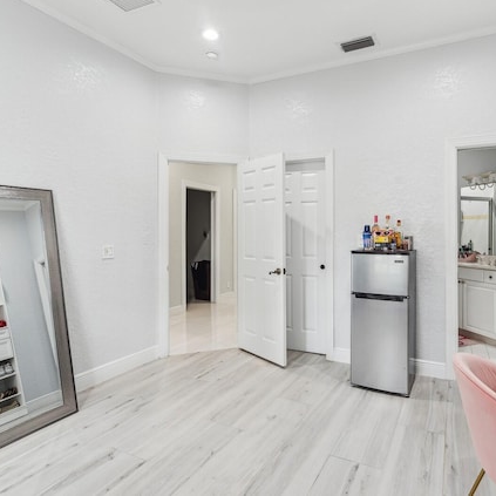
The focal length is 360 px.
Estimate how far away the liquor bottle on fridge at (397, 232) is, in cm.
297.1
